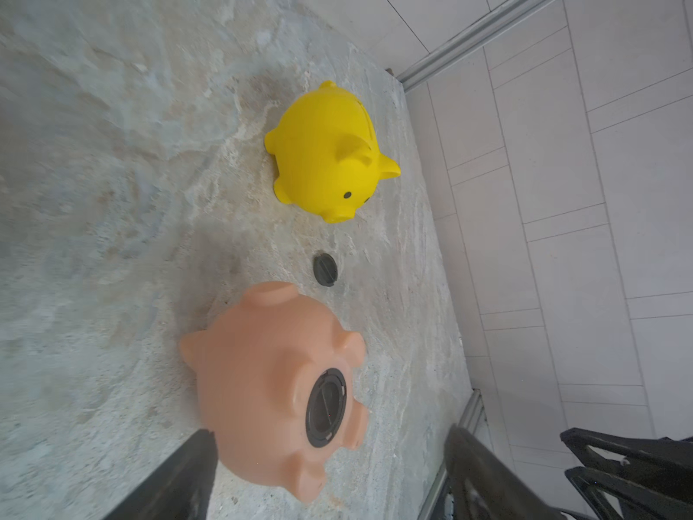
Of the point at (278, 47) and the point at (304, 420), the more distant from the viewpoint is the point at (278, 47).
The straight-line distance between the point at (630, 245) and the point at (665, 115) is 21 centimeters.
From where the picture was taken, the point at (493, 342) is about 72 centimeters away.
